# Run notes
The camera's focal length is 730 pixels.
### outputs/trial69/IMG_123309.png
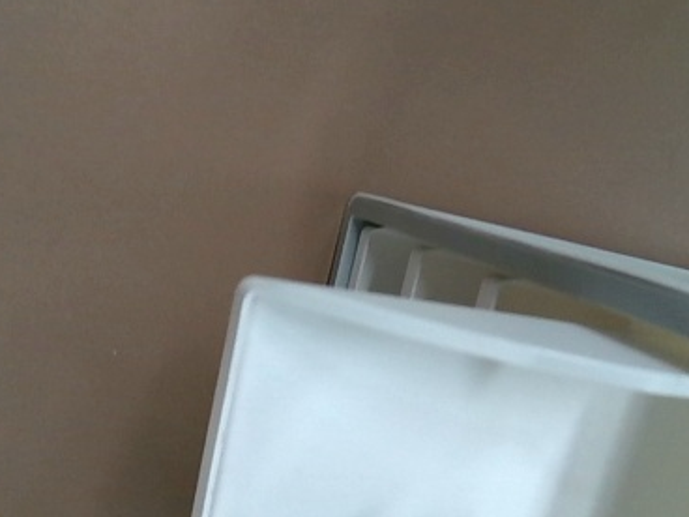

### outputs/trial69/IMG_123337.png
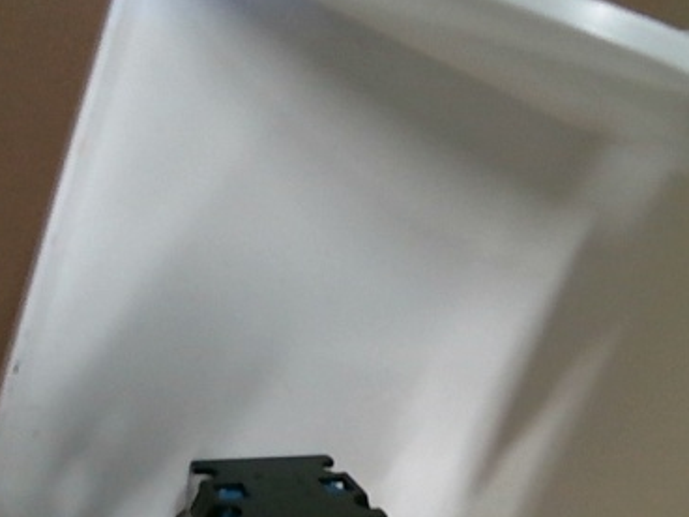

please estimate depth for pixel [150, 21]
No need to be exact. 12 centimeters.
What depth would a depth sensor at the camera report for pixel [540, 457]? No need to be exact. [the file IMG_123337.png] 18 centimeters.
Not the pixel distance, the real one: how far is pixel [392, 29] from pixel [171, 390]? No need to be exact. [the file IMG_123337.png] 8 centimeters.
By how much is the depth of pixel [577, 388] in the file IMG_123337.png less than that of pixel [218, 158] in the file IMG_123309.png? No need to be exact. 21 centimeters.
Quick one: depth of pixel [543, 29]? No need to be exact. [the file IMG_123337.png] 11 centimeters.
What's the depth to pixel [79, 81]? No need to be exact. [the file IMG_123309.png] 35 centimeters.
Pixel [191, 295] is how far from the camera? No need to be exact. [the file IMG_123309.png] 39 centimeters.
